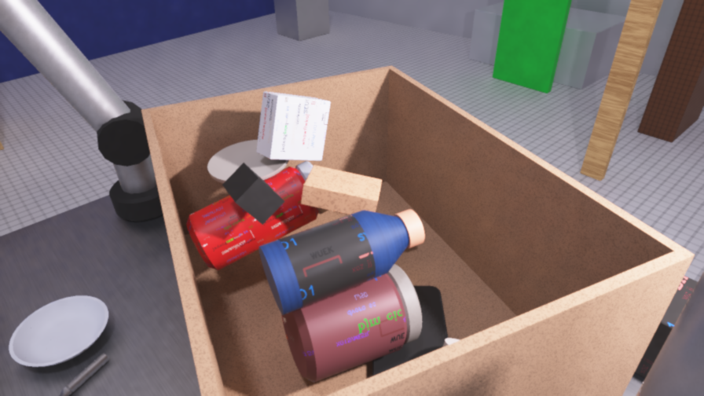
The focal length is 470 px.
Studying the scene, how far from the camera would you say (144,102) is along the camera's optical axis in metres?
2.504

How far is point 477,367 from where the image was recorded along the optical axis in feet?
0.834

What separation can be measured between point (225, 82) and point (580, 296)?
270.2 centimetres

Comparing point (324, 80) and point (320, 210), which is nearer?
point (320, 210)

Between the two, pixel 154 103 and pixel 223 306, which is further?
pixel 154 103

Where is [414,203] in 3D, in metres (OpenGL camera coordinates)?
(0.082, -0.007, -0.621)

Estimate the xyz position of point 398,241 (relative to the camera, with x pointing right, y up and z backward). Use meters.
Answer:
(0.036, -0.034, -0.366)

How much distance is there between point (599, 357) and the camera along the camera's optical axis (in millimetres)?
320

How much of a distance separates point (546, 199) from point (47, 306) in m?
0.490

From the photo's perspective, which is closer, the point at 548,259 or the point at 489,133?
the point at 548,259

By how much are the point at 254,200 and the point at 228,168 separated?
0.328 ft

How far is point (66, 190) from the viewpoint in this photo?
1810 millimetres

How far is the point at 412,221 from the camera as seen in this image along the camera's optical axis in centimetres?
37.7

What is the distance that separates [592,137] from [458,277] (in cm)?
147.8

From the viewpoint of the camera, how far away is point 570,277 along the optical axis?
1.288ft

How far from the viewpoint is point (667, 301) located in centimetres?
31.9

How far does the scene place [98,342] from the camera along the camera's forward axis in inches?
18.15
